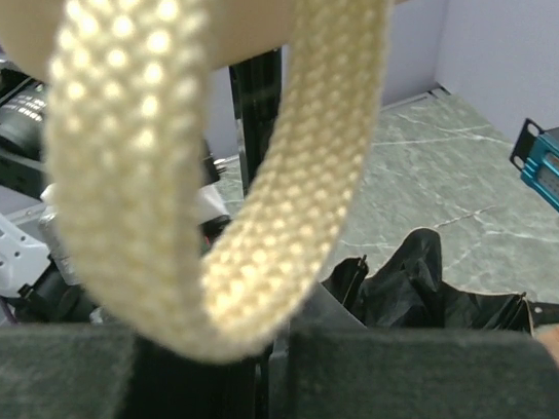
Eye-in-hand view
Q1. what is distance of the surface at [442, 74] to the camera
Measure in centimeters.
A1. 90.8 centimeters.

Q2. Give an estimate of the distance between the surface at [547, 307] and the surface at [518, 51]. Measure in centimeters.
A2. 40.1 centimeters.

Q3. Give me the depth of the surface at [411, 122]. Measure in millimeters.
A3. 839 millimeters.

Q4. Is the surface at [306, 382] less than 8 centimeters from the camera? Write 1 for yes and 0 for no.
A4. 1

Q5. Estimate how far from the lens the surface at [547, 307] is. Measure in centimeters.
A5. 55.4 centimeters.

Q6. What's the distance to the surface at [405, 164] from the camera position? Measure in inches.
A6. 30.2 inches.

